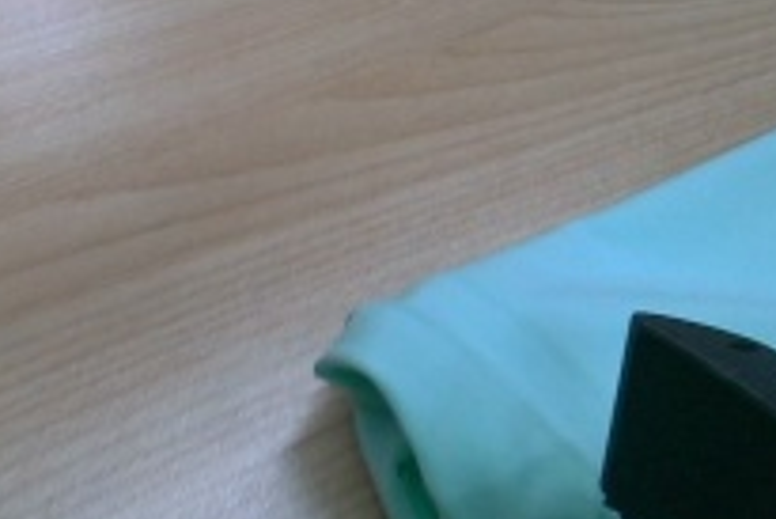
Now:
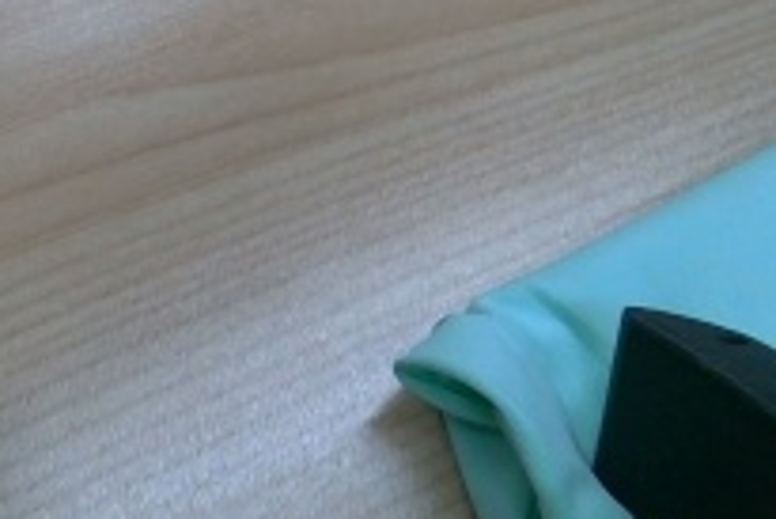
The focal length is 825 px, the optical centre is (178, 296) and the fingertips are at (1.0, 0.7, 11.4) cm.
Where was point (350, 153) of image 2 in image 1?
[260, 250]
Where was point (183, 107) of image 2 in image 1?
[120, 210]
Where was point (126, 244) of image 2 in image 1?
[71, 326]
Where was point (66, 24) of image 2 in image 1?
[22, 137]
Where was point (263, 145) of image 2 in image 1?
[187, 243]
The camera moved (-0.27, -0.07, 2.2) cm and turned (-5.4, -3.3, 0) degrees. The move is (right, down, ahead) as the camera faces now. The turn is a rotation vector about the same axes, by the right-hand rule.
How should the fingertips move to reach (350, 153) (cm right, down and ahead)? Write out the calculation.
Match in image 1: (260, 250)
Lens distortion: small
With the camera's turn undone = (260, 250) rotated by (5.4, 3.3, 0) degrees = (309, 171)
Shift in x = 309 - 350 = -41 px
Pixels from centre = 309 - 178 = 131 px
Depth = (focal length × move right - pixels from centre × move ahead) / shift = (825 × (-0.27) - 131 × 2.2) / (-41) = (-222.75 - 288.2) / (-41) = -510.95 / (-41) = 12.5 cm
Right of the camera = (x - centre x) × depth / focal length = (350 - 178) × 12.5 / 825 = 2.6 cm
Down from the camera = (y - centre y) × depth / focal length = (153 - 296) × 12.5 / 825 = -2.2 cm
From the fingertips = (right, down, depth) - fingertips = (2.6, -2.2, 12.5) - (1.0, 0.7, 11.4) = (1.6, -2.9, 1.1) cm
Between the fingers? no
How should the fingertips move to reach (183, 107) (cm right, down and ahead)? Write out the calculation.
Match in image 1: (120, 210)
Lens distortion: small
With the camera's turn undone = (120, 210) rotated by (5.4, 3.3, 0) degrees = (167, 131)
Shift in y = 131 - 107 = 24 px
Pixels from centre = 131 - 296 = -165 px
Depth = (focal length × move down - pixels from centre × move ahead) / shift = (825 × (-0.07) - (-165) × 2.2) / 24 = (-57.75 - (-363)) / 24 = 305.25 / 24 = 12.7 cm
Right of the camera = (x - centre x) × depth / focal length = (183 - 178) × 12.7 / 825 = 0.1 cm
Down from the camera = (y - centre y) × depth / focal length = (107 - 296) × 12.7 / 825 = -2.9 cm
From the fingertips = (right, down, depth) - fingertips = (0.1, -2.9, 12.7) - (1.0, 0.7, 11.4) = (-0.9, -3.6, 1.3) cm
Between the fingers? no
